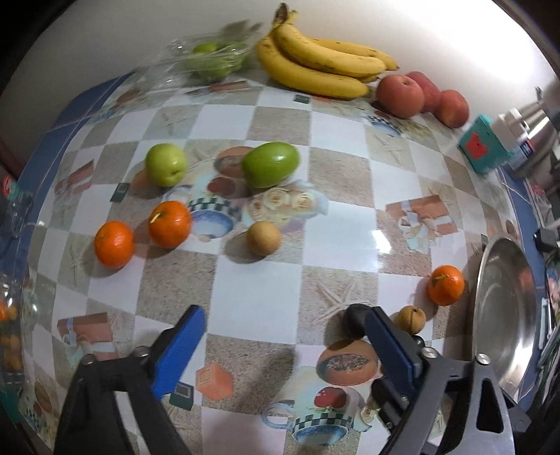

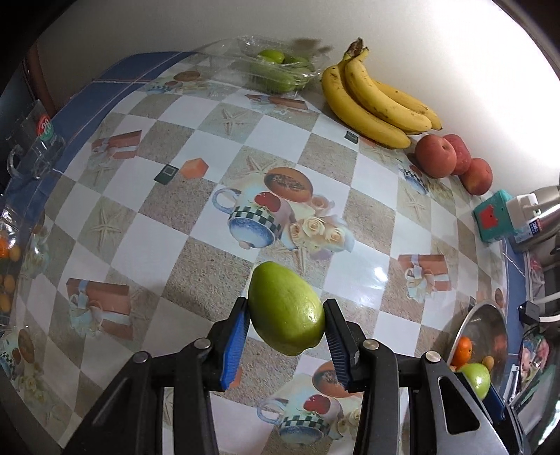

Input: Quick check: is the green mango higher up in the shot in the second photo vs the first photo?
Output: no
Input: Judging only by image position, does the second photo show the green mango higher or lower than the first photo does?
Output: lower
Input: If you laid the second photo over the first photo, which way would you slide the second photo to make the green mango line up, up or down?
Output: up
